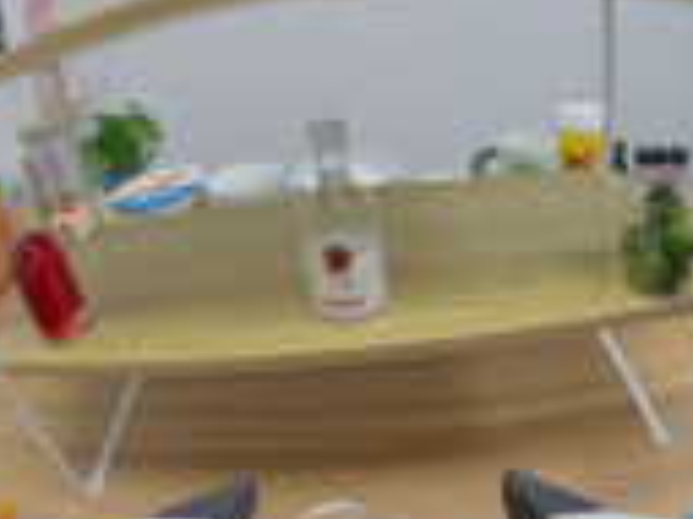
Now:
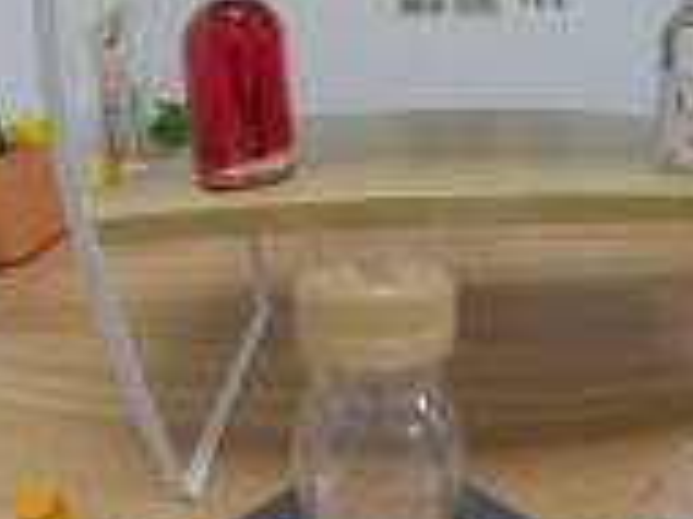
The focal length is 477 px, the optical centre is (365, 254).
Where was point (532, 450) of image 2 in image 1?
[305, 471]
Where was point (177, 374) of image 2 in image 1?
[90, 407]
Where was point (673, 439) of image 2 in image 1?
[424, 472]
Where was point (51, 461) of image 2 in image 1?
[16, 477]
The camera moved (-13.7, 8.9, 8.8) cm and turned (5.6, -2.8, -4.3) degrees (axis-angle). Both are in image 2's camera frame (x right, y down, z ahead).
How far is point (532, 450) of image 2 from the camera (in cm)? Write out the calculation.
Match in image 1: (305, 471)
Lens distortion: too large to triangulate
Estimated depth ≈ 24.0 cm
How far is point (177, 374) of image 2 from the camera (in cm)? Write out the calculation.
Match in image 1: (90, 407)
Lens distortion: too large to triangulate
Estimated depth ≈ 32.3 cm
